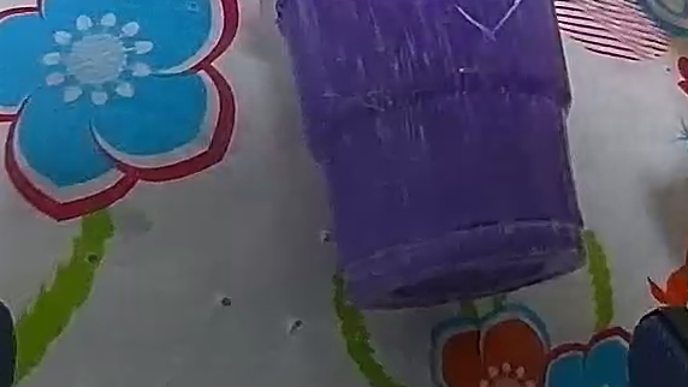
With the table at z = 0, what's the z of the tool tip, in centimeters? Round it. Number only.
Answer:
4
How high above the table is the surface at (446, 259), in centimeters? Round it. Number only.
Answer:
5
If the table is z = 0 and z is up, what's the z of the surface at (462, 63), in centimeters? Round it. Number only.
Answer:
6
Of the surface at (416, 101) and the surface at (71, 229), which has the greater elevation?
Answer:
surface at (416, 101)
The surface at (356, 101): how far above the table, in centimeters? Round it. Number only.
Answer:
5
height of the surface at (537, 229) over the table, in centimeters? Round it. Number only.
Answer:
5
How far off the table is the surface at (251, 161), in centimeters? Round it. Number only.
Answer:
0
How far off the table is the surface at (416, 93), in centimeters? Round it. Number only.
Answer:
6
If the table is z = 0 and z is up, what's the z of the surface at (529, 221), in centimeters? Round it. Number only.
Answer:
5
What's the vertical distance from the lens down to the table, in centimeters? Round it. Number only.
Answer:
17
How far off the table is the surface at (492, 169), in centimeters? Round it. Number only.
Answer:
5
